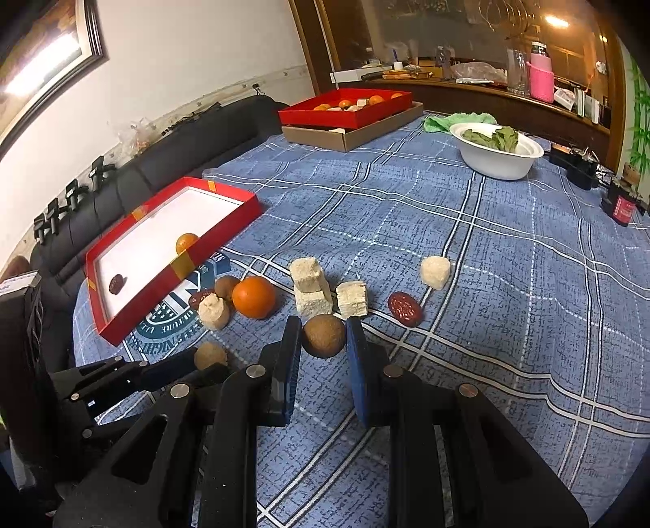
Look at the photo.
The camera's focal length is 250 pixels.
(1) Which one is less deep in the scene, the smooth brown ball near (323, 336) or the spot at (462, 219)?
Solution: smooth brown ball near (323, 336)
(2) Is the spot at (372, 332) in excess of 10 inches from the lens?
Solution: no
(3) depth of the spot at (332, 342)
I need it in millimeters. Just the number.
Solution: 109
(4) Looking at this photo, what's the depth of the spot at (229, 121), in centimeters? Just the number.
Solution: 109.7
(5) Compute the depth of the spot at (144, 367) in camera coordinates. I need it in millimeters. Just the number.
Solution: 130
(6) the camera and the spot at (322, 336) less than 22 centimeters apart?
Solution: yes
